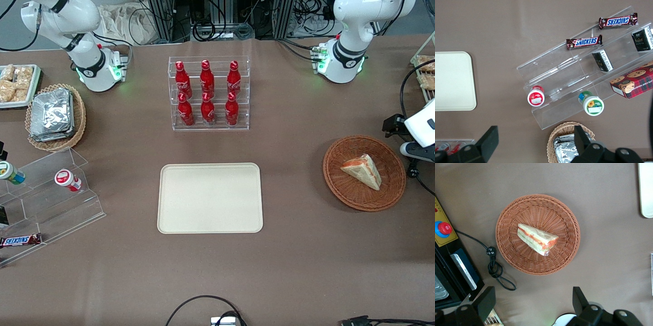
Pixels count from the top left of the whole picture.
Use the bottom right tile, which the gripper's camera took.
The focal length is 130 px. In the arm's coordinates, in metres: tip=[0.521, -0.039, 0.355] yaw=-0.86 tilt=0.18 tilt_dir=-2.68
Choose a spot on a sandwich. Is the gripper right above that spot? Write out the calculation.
Sandwich: at (537, 238)
Going straight down, the gripper lands at: (544, 235)
Error right in the picture ≈ -0.021 m
Error up in the picture ≈ -0.007 m
Picture right, in the arm's axes = (cos(yaw), sin(yaw)) = (cos(-0.86), sin(-0.86)) = (0.652, -0.758)
Picture up, in the arm's axes = (-sin(yaw), cos(yaw)) = (0.758, 0.652)
Move = error right × picture right + error up × picture up = -0.021 × (0.652, -0.758) + (-0.007) × (0.758, 0.652) = (-0.019, 0.011) m
New position = tip + move = (0.521, -0.039) + (-0.019, 0.011) = (0.502, -0.028) m
Length of the move = √((-0.019)² + 0.011²) = 0.022 m
Lined up (within 0.02 m)? 0.022 ≥ 0.02, so no
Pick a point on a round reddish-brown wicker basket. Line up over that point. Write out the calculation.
Round reddish-brown wicker basket: at (508, 224)
Going straight down, the gripper lands at: (544, 235)
Error right in the picture ≈ -0.131 m
Error up in the picture ≈ 0.022 m
Picture right, in the arm's axes = (cos(yaw), sin(yaw)) = (cos(-0.86), sin(-0.86)) = (0.652, -0.758)
Picture up, in the arm's axes = (-sin(yaw), cos(yaw)) = (0.758, 0.652)
Move = error right × picture right + error up × picture up = -0.131 × (0.652, -0.758) + 0.022 × (0.758, 0.652) = (-0.069, 0.114) m
New position = tip + move = (0.521, -0.039) + (-0.069, 0.114) = (0.452, 0.075) m
Length of the move = √((-0.069)² + 0.114²) = 0.133 m
Lined up before moving (within 0.02 m)? 0.133 ≥ 0.02, so no
